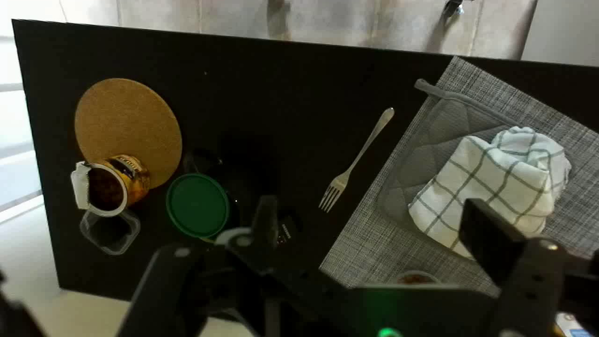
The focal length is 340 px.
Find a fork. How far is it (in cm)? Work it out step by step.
Location: (351, 168)
Edge pixels: (322, 209), (390, 107)
Apparent size = √((390 − 322)² + (209 − 107)²) = 123 px
Actual size ≈ 18.7 cm
Depth = focal length × actual size ÷ apparent size = 340 × 18.7 ÷ 123 = 51.7 cm
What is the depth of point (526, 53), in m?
1.081
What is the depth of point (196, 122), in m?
0.535
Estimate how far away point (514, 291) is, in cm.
8.5
